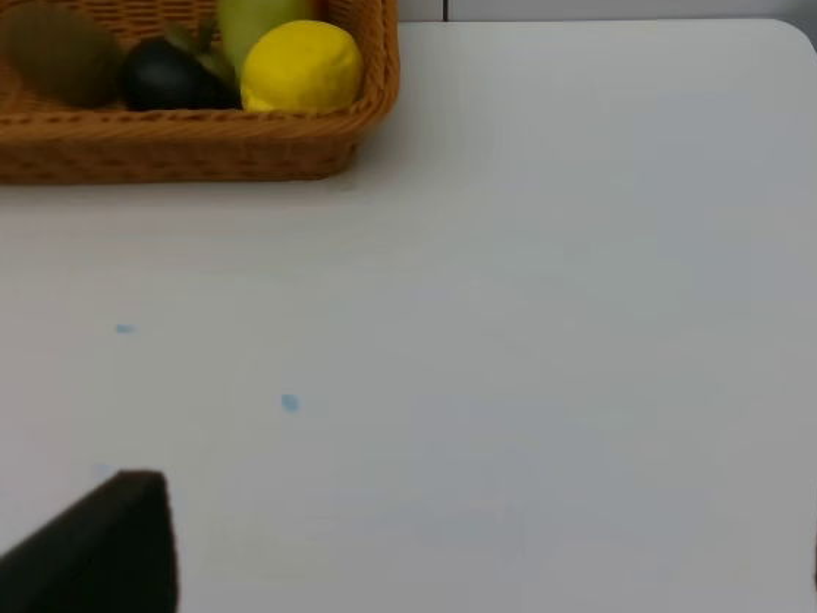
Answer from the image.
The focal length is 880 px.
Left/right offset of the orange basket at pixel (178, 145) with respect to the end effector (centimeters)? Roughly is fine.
17 centimeters to the left

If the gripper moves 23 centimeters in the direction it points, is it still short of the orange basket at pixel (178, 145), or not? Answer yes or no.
yes

